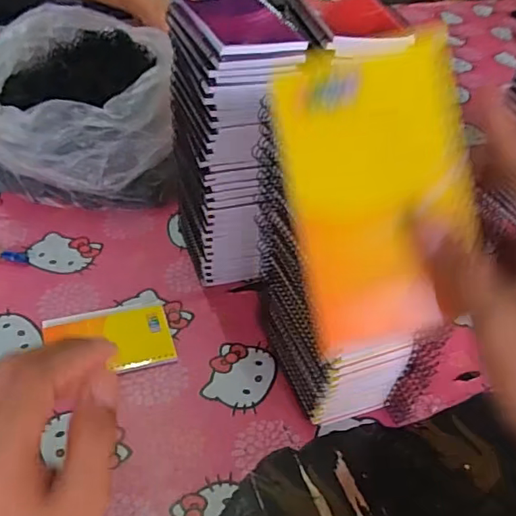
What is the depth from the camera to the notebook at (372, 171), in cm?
24.2
